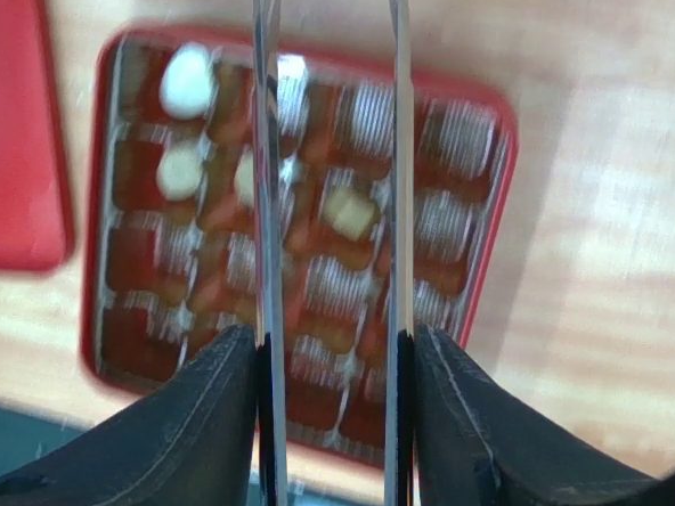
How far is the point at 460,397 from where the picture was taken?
That's 10.1 centimeters.
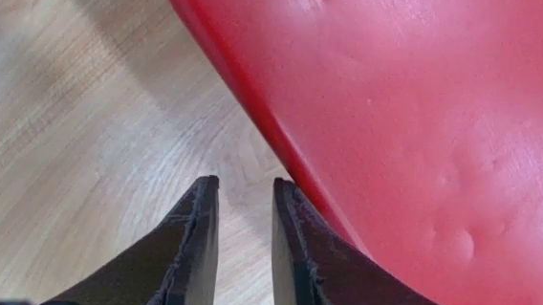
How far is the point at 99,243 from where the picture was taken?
That's 19.7 centimeters.
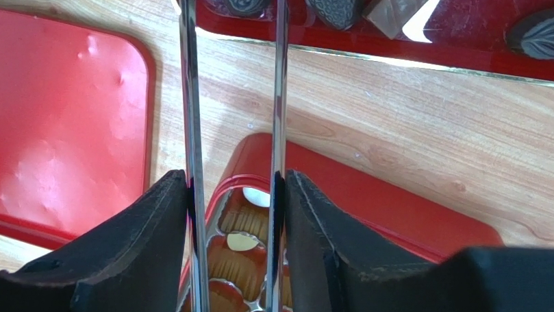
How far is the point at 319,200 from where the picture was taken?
That's 11.3 centimeters.
